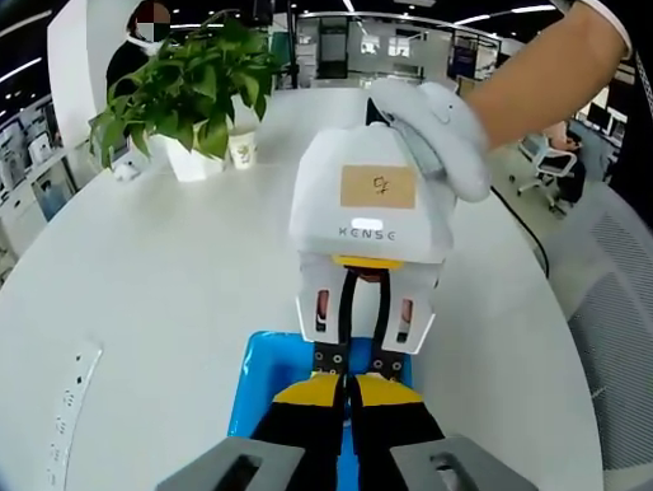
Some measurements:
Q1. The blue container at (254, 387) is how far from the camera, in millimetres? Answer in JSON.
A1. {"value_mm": 177}

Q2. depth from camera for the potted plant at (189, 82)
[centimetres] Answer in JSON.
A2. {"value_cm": 32}

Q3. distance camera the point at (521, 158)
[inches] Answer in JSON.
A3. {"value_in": 100}

